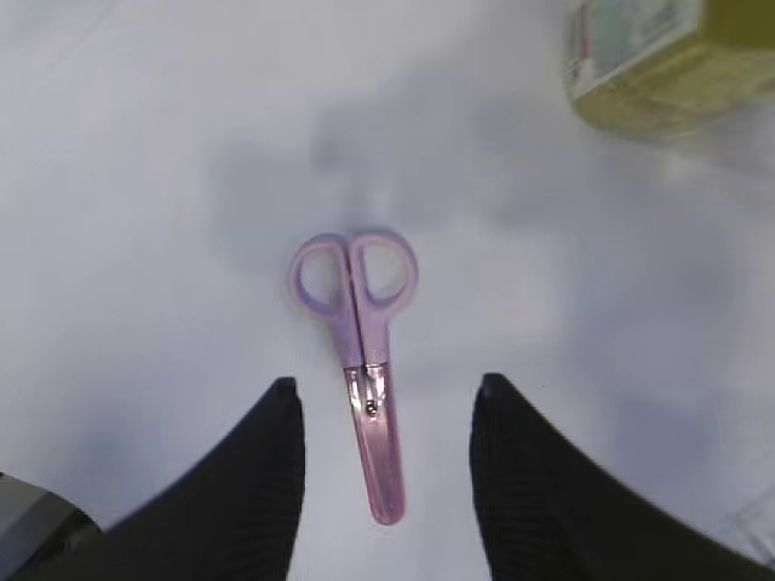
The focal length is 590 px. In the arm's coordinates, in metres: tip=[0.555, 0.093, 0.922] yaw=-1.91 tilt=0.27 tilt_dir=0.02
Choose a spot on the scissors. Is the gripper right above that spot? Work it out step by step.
Scissors: at (360, 339)
Where the gripper would land: (408, 276)
Error right in the image ≈ -0.020 m
Error up in the image ≈ -0.027 m
Image right, in the arm's axes = (cos(yaw), sin(yaw)) = (cos(-1.91), sin(-1.91)) = (-0.333, -0.943)
Image up, in the arm's axes = (-sin(yaw), cos(yaw)) = (0.943, -0.333)
Move = error right × image right + error up × image up = -0.020 × (-0.333, -0.943) + (-0.027) × (0.943, -0.333) = (-0.019, 0.028) m
Goal = tip + move = (0.555, 0.093) + (-0.019, 0.028) = (0.536, 0.121) m
Length of the move = √((-0.019)² + 0.028²) = 0.034 m
Lined up (within 0.02 m)? 0.034 ≥ 0.02, so no
